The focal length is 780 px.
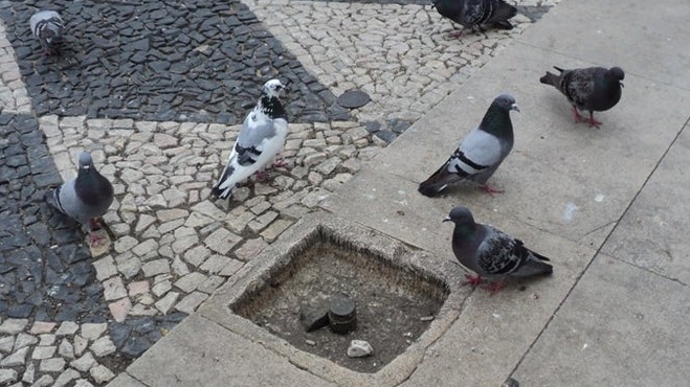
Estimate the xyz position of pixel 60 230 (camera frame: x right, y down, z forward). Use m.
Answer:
(-1.90, 0.25, 5.30)

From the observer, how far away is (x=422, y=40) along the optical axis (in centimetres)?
743

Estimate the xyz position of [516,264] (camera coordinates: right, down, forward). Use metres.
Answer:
(1.00, 0.41, 4.50)

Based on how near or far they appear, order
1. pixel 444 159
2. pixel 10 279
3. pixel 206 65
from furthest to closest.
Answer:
pixel 206 65
pixel 444 159
pixel 10 279

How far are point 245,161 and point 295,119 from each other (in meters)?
1.12

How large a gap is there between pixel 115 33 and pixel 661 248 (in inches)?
206

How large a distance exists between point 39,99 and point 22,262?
2.08 meters

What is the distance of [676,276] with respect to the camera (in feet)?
15.8

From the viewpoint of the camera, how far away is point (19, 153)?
6053 millimetres

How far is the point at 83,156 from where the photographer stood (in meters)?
5.04

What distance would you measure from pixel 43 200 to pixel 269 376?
239 centimetres

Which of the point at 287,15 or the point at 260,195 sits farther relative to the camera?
the point at 287,15

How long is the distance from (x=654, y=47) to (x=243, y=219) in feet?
14.4

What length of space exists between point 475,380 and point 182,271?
1947mm

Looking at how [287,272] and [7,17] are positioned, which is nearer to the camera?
[287,272]

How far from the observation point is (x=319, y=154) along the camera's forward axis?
19.5 ft

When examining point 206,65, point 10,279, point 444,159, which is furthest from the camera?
point 206,65

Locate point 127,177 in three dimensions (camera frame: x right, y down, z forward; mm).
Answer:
(-1579, -117, 5739)

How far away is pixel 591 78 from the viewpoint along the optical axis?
235 inches

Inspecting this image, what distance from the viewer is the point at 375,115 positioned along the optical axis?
6.38 m

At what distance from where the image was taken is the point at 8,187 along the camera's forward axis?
5696mm

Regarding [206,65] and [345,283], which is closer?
[345,283]

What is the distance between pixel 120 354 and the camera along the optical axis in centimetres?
440
